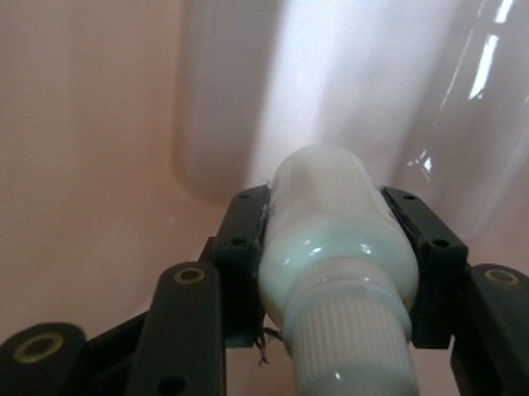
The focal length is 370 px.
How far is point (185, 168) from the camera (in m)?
0.160
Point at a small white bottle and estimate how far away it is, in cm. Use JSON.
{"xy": [338, 279], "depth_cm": 6.5}
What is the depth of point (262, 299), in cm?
7.6
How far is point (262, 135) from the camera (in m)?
0.151
